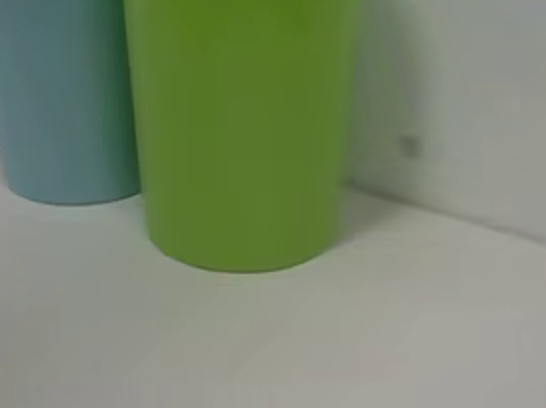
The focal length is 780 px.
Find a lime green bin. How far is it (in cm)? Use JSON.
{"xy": [237, 48], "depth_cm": 46.3}
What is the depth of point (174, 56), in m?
0.478
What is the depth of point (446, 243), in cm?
57.7
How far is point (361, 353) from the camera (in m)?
0.474
